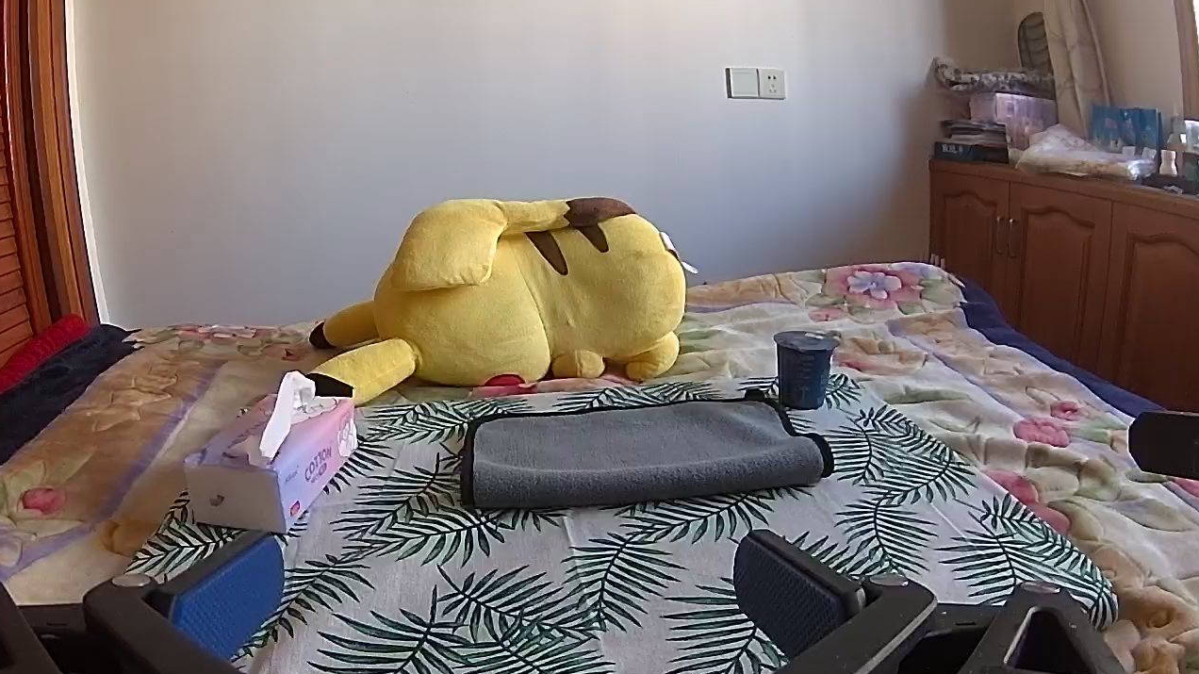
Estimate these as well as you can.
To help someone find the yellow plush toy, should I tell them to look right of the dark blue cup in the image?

no

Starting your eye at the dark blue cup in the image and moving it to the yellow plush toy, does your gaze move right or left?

left

